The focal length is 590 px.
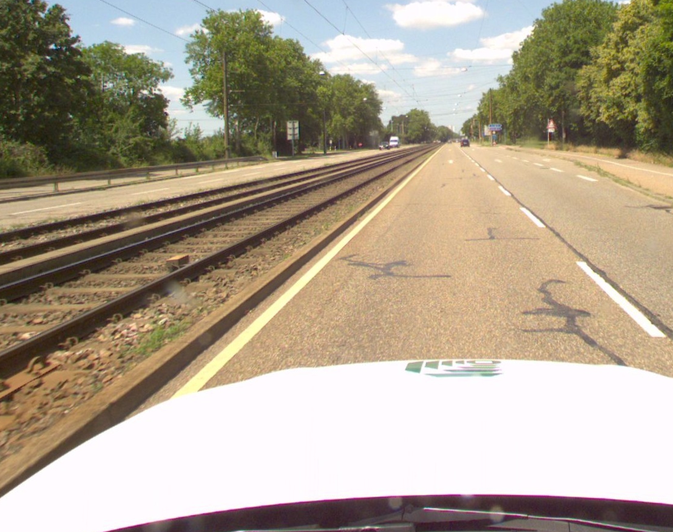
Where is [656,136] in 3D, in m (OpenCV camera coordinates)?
(17.33, -6.59, 28.81)

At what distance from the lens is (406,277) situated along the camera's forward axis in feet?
22.6

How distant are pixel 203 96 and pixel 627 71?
46352mm

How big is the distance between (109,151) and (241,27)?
28261mm

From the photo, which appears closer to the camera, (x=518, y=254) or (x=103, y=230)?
(x=518, y=254)

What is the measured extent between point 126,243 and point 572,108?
46524 mm

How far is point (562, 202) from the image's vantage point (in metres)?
14.1

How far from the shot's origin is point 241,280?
7.14m

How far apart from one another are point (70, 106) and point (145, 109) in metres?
13.4

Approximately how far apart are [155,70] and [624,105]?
3634cm

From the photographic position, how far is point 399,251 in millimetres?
8635

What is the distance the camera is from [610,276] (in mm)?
6519

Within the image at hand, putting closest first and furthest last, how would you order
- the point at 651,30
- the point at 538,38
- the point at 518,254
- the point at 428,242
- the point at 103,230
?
the point at 518,254 → the point at 428,242 → the point at 103,230 → the point at 651,30 → the point at 538,38

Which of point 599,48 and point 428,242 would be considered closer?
point 428,242

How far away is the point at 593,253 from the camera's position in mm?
7838

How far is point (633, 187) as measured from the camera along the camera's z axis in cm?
1631

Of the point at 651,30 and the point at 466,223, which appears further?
the point at 651,30

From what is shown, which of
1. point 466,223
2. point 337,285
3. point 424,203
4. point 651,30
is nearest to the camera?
point 337,285

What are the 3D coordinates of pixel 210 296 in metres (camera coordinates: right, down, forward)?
(-1.22, 0.26, 6.62)

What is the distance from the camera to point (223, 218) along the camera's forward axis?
13.5 meters

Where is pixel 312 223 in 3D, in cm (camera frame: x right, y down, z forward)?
(-39, -84, 1203)

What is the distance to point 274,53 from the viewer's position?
65167mm

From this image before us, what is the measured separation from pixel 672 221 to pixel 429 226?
4.61 m
